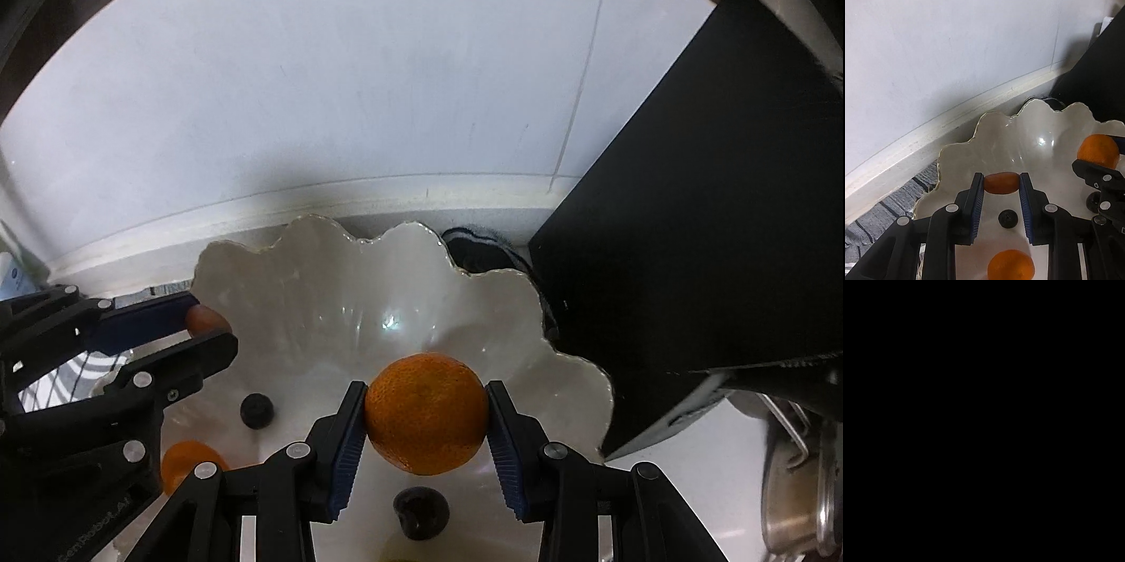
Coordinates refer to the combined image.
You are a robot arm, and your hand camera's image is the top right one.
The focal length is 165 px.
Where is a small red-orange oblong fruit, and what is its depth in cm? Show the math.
Location: (1002, 183)
Edge pixels: (1001, 172), (1001, 194)
Span in pixels = 194 - 172 = 22 px
True span ≈ 1.6 cm
Depth = focal length × true span / span in pixels = 165 × 1.6 / 22 = 12.0 cm
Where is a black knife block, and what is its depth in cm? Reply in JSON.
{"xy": [1124, 71], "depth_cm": 14.7}
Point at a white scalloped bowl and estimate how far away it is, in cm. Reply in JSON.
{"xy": [1030, 125], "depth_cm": 19.7}
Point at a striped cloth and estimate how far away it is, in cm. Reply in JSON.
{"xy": [877, 211], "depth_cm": 16.4}
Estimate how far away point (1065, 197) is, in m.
0.185
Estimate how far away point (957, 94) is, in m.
0.193
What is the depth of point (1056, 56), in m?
0.262
